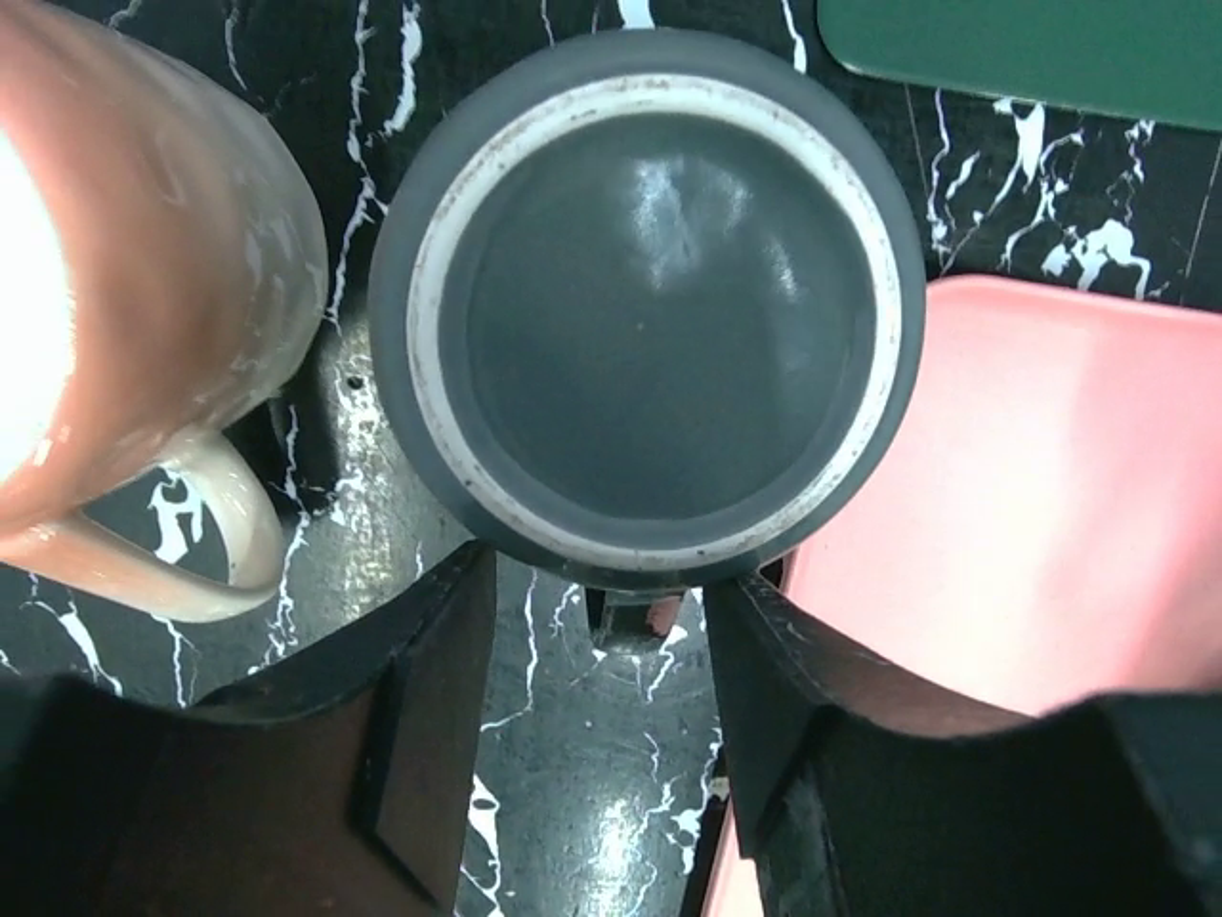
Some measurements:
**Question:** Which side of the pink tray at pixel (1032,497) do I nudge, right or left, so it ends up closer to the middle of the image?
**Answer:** Right.

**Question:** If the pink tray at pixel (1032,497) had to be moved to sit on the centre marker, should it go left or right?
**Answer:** Left.

